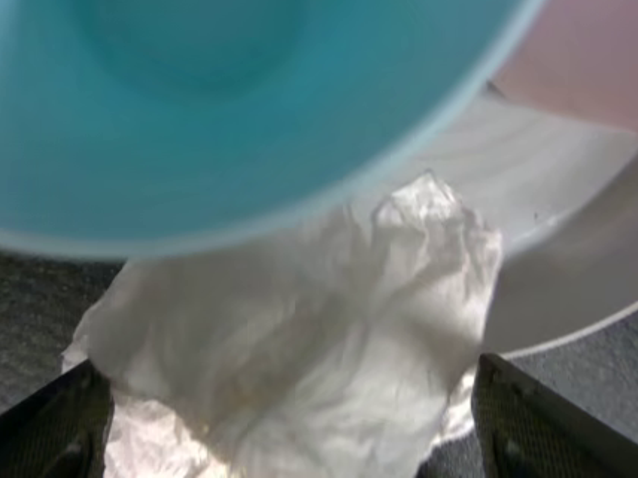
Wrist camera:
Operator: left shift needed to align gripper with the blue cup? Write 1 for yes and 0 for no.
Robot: 1
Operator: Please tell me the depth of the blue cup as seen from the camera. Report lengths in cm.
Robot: 11.7 cm
